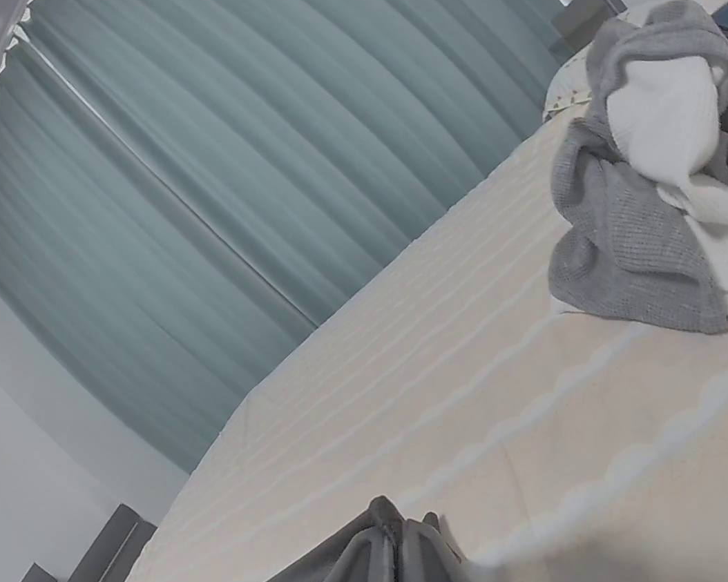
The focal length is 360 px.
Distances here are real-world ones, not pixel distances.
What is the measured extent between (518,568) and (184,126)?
5.901 ft

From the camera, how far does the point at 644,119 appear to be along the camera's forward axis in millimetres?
167

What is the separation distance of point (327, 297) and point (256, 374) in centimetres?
60.1

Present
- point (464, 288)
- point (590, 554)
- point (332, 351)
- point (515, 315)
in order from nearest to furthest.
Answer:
point (590, 554), point (515, 315), point (464, 288), point (332, 351)

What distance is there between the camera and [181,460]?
7.189 ft

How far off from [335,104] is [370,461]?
1401 mm

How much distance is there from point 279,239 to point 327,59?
0.772m

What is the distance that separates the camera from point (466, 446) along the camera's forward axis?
0.230 metres

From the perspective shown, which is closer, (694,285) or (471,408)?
(694,285)

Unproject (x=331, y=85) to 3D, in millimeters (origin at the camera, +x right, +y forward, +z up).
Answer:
(-133, 1351, 821)

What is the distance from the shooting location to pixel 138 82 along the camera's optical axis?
1.392 metres

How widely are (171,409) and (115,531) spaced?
0.844 m

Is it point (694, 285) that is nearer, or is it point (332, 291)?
point (694, 285)

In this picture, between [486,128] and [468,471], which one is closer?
[468,471]

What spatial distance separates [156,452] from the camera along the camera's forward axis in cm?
218.6

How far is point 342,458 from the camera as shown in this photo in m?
0.362

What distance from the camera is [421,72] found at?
129.9cm

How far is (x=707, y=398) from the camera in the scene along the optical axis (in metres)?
0.119

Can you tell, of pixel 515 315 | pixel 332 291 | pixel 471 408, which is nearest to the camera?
pixel 471 408

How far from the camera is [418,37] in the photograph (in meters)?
1.255

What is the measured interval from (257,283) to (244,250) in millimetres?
161

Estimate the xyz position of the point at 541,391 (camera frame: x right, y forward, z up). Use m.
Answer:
(0.119, 0.216, -0.065)

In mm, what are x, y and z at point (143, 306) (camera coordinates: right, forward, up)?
(-1191, 1773, -53)
